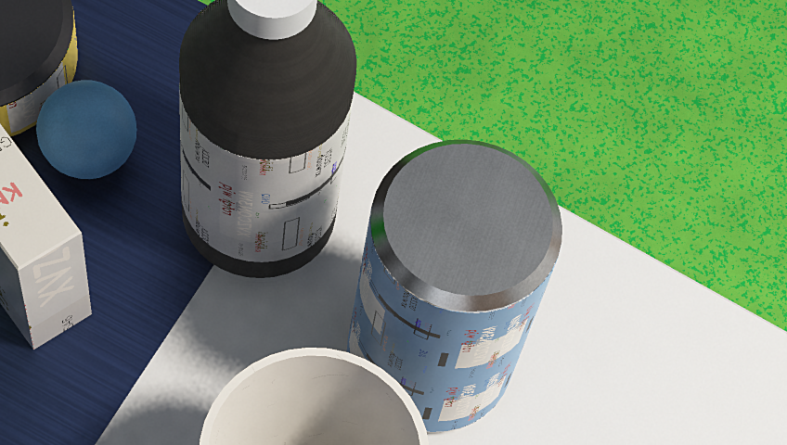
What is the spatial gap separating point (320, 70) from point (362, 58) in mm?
1077

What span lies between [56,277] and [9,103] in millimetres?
91

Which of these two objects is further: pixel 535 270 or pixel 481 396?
pixel 481 396

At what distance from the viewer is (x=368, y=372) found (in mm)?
649

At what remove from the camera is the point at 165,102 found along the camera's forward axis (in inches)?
30.76

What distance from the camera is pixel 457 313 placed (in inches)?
24.51

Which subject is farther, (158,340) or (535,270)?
(158,340)

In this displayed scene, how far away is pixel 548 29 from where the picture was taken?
1.748 metres

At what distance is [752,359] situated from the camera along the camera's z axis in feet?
2.471

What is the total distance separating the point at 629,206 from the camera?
5.478ft

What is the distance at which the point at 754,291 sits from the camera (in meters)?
1.642

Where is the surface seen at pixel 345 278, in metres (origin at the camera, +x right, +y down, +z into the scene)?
(-0.019, 0.023, 0.753)

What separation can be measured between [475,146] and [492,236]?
0.035 meters

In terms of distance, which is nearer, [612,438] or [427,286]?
[427,286]

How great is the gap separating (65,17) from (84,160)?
6.4 centimetres

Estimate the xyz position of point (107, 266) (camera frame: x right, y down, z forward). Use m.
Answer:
(-0.114, 0.018, 0.745)

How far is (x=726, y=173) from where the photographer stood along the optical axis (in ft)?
5.559

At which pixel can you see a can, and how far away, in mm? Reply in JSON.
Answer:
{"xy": [454, 275], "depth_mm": 622}
